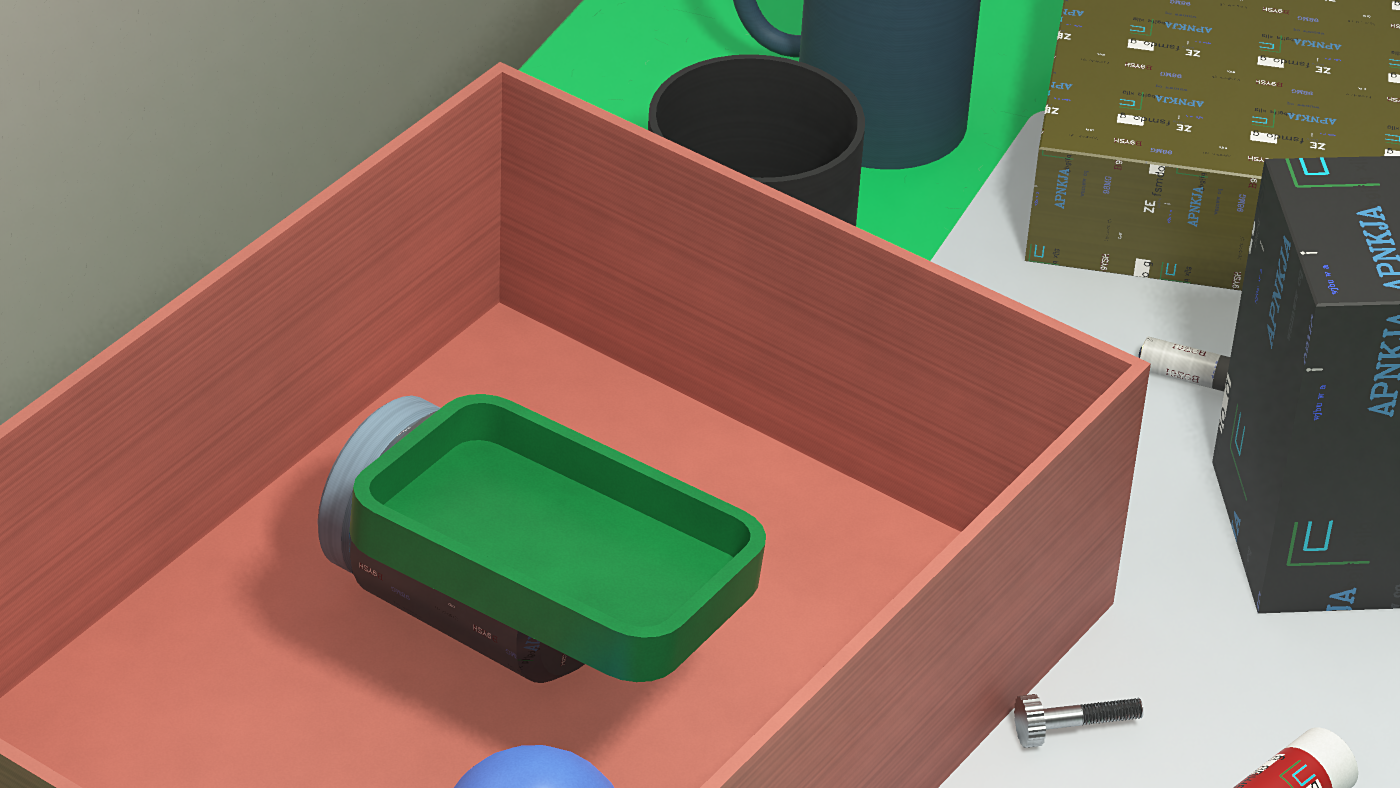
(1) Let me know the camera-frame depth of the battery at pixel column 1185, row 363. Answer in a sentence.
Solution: Measured from the camera, the battery at pixel column 1185, row 363 is 156 cm away.
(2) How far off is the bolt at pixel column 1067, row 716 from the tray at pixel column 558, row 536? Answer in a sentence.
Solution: The Euclidean distance from the tray at pixel column 558, row 536 to the bolt at pixel column 1067, row 716 measures 20 cm.
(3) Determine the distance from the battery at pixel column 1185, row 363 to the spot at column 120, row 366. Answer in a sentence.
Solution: The 3D distance between the battery at pixel column 1185, row 363 and the spot at column 120, row 366 comes to 45 cm.
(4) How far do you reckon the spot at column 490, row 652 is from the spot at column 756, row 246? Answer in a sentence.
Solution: As the crow flies, the spot at column 490, row 652 to the spot at column 756, row 246 is 20 cm.
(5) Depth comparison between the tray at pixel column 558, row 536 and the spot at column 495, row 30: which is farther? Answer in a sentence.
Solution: In terms of distance to the camera, between the tray at pixel column 558, row 536 and the spot at column 495, row 30 the larger belongs to the spot at column 495, row 30.
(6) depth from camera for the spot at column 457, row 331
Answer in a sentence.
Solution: Seen from the camera, the spot at column 457, row 331 lies at a depth of 156 cm.
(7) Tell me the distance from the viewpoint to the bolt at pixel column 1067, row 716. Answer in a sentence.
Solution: Measured from the camera, the bolt at pixel column 1067, row 716 is 140 cm away.
